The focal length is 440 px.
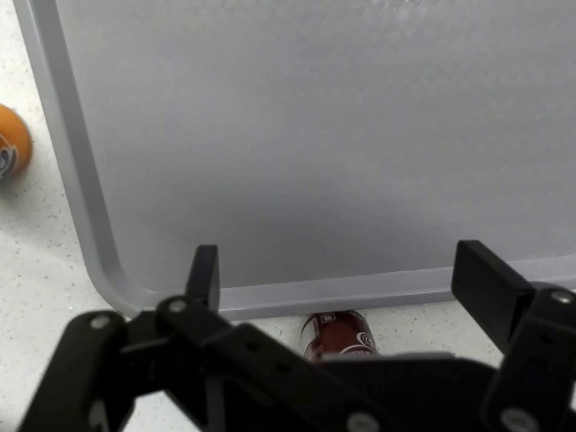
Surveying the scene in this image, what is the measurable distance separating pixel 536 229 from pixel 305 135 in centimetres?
18.9

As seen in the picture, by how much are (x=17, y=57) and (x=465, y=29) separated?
0.969 ft

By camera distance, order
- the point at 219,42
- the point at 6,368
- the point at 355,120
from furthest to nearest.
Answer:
the point at 6,368 → the point at 355,120 → the point at 219,42

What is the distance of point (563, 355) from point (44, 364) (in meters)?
0.395

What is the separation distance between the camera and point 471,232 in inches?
13.41

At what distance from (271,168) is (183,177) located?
0.064 meters

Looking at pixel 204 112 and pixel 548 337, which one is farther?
pixel 204 112

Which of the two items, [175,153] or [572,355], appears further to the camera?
[175,153]

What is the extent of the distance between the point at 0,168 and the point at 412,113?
273mm

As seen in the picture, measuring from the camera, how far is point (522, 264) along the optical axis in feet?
1.148

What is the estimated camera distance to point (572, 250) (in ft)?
1.151

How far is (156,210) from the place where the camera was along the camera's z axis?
32.0 cm

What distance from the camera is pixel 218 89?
11.53 inches

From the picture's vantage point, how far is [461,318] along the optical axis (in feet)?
1.217

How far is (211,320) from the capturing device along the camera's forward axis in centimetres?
10.4

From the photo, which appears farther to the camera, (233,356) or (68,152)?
(68,152)

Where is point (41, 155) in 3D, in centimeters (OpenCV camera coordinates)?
(-17.8, -4.4, 30.3)

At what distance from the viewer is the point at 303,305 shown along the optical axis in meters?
0.338

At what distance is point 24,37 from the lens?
0.260 metres

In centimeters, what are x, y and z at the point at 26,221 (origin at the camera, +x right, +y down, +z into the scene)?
(-19.9, 0.4, 32.0)

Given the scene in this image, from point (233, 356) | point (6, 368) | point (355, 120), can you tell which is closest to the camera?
point (233, 356)

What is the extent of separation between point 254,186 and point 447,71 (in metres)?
0.151

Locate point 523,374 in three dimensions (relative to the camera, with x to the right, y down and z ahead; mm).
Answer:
(42, 28, 83)
